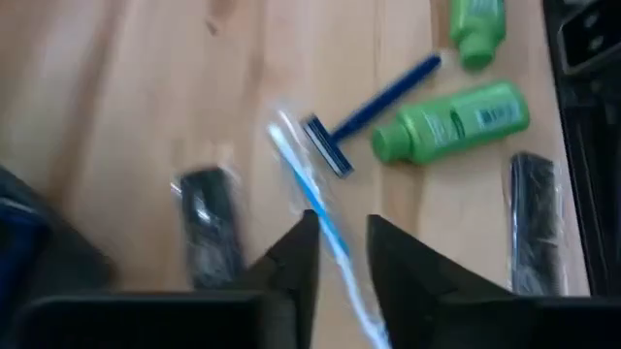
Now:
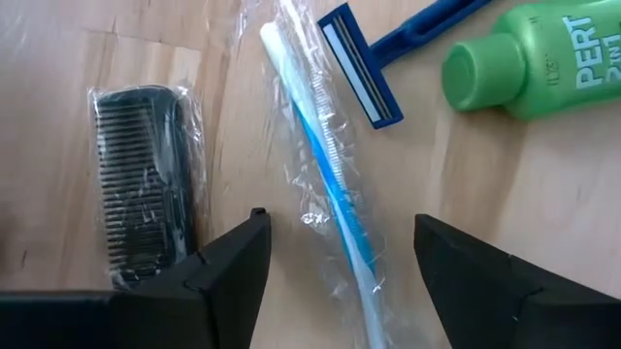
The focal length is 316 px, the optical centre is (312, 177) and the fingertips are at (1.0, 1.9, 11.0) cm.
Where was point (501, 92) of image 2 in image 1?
[400, 151]
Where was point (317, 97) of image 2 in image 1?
[305, 164]
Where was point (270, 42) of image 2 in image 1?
[274, 136]
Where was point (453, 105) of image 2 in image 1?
[381, 160]
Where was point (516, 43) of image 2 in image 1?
[403, 126]
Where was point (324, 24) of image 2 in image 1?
[303, 124]
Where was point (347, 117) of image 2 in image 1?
[323, 173]
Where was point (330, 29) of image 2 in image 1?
[307, 126]
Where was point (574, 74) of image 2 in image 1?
[433, 139]
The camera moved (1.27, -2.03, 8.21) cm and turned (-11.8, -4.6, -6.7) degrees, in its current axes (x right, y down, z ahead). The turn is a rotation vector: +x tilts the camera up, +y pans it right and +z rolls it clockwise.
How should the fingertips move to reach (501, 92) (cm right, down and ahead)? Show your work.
Same point in image 1: (400, 151)
Lens distortion: small
With the camera's turn undone = (400, 151) rotated by (11.8, 4.6, 6.7) degrees = (438, 95)
Shift in x = 438 - 501 = -63 px
Pixels from centre = 438 - 312 = 126 px
Depth = (focal length · move right - pixels from centre · move ahead) / shift = (316 · 1.27 - 126 · 8.21) / (-63) = (401.32 - 1034.46) / (-63) = -633.14 / (-63) = 10.0 cm
Right of the camera = (x - centre x) · depth / focal length = (501 - 312) · 10.0 / 316 = 6.0 cm
Down from the camera = (y - centre y) · depth / focal length = (92 - 177) · 10.0 / 316 = -2.7 cm
Offset = (right, down, depth) - fingertips = (6.0, -2.7, 10.0) - (1.0, 1.9, 11.0) = (5.0, -4.6, -1.0) cm
Between the fingers? no
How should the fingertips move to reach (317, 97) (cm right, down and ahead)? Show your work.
Same point in image 1: (305, 164)
Lens distortion: small
With the camera's turn undone = (305, 164) rotated by (11.8, 4.6, 6.7) degrees = (336, 98)
Shift in x = 336 - 317 = 19 px
Pixels from centre = 336 - 312 = 24 px
Depth = (focal length · move right - pixels from centre · move ahead) / shift = (316 · 1.27 - 24 · 8.21) / 19 = (401.32 - 197.04) / 19 = 204.28 / 19 = 10.8 cm
Right of the camera = (x - centre x) · depth / focal length = (317 - 312) · 10.8 / 316 = 0.2 cm
Down from the camera = (y - centre y) · depth / focal length = (97 - 177) · 10.8 / 316 = -2.7 cm
Offset = (right, down, depth) - fingertips = (0.2, -2.7, 10.8) - (1.0, 1.9, 11.0) = (-0.8, -4.6, -0.2) cm
Between the fingers? no
